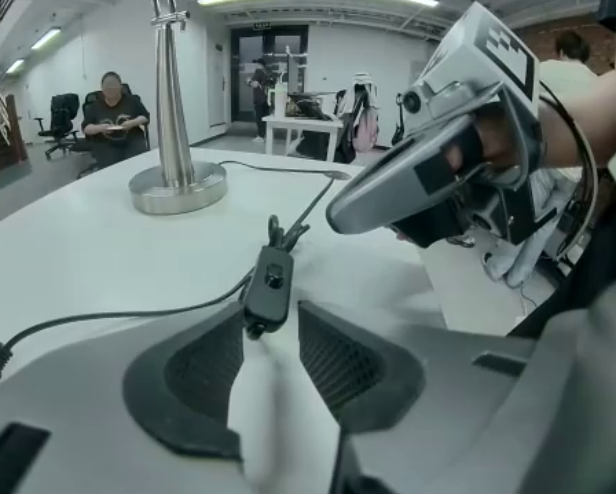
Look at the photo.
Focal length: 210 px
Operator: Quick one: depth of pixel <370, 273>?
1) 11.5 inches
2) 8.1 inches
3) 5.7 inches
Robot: 2) 8.1 inches
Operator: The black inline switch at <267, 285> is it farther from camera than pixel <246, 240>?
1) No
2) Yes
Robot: 1) No
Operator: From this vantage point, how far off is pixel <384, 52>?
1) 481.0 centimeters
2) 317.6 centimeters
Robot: 2) 317.6 centimeters
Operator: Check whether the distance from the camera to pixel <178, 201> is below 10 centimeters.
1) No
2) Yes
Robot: 1) No
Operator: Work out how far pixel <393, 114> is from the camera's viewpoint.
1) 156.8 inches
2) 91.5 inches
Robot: 1) 156.8 inches
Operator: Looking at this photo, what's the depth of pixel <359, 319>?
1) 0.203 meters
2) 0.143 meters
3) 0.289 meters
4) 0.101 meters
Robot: 4) 0.101 meters
